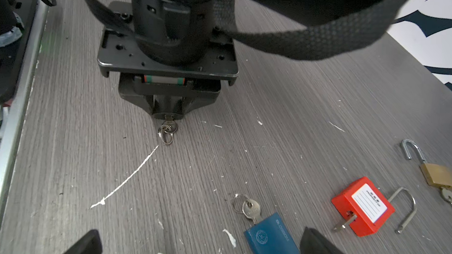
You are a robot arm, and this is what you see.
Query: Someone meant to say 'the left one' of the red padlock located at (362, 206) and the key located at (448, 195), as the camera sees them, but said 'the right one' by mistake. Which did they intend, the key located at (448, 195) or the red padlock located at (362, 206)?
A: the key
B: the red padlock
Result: B
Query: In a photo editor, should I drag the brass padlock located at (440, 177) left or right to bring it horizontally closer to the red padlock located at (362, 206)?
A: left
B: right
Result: A
